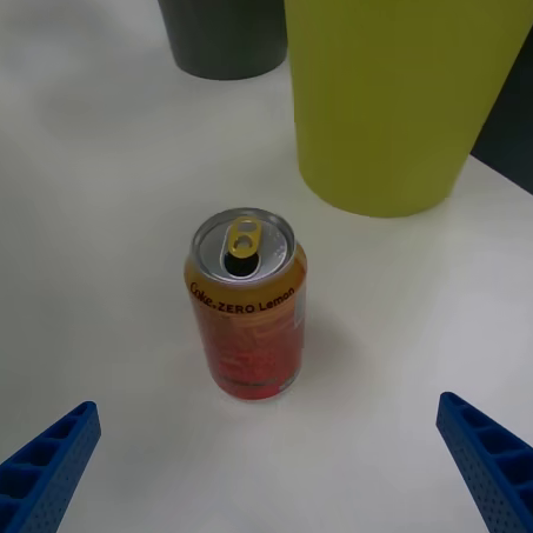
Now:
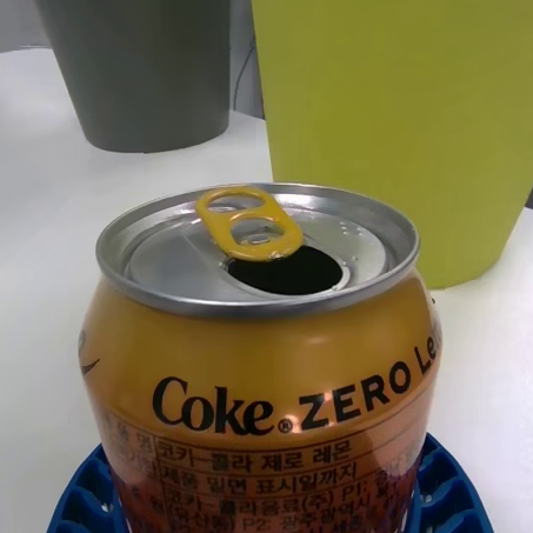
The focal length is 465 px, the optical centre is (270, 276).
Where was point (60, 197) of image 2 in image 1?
[156, 116]
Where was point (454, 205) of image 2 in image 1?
[402, 165]
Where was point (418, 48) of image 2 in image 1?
[373, 74]
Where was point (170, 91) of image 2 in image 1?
[240, 34]
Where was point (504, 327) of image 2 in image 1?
[427, 246]
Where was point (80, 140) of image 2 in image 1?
[171, 64]
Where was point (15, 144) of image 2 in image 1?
[123, 62]
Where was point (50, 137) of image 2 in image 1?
[148, 57]
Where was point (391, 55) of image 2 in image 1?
[359, 75]
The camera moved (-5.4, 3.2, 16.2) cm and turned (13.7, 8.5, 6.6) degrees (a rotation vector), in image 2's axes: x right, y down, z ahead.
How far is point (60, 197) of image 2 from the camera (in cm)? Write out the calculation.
In image 1: (156, 116)
Lens distortion: small
Corrected for the turn = (156, 116) rotated by (-13.7, -8.5, -6.6) degrees = (75, 246)
Parallax in y = 246 - 197 = 49 px
Pixels from centre = 246 - 276 = -30 px
Depth = (focal length * move down - pixels from centre * move ahead) / parallax = (465 * 3.2 - (-30) * 16.2) / 49 = (1488 - (-486)) / 49 = 1974 / 49 = 40.3 cm
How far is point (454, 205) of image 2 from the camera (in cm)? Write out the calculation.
In image 1: (402, 165)
Lens distortion: small
Corrected for the turn = (402, 165) rotated by (-13.7, -8.5, -6.6) degrees = (321, 270)
Parallax in x = 321 - 454 = -133 px
Pixels from centre = 321 - 270 = 51 px
Depth = (focal length * move right - pixels from centre * move ahead) / parallax = (465 * (-5.4) - 51 * 16.2) / (-133) = (-2511 - 826.2) / (-133) = -3337.2 / (-133) = 25.1 cm
